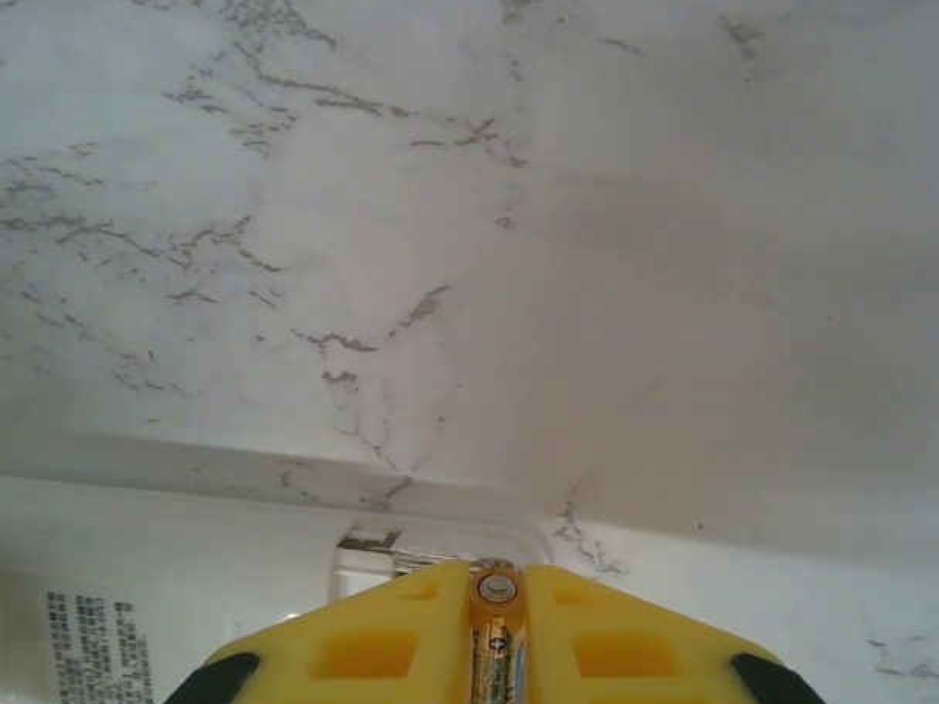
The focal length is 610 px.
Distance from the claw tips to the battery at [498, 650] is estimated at 0.9 cm.
